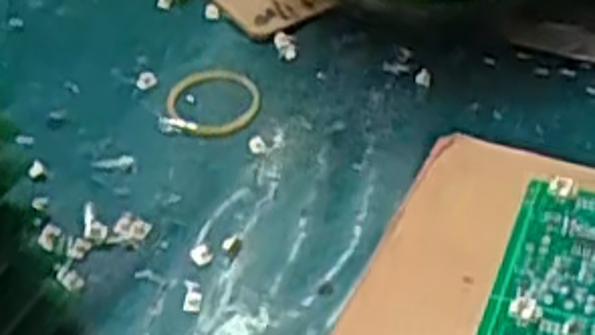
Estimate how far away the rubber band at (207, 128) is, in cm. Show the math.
Opposite edges: (165, 103), (262, 103)
Physical size: about 3.2 cm
Size in the image = 262 - 165 = 97 px
Focal length: about 1130 px
Depth = focal length * physical size / size in the image = 1130 * 3.2 / 97 = 37.3 cm
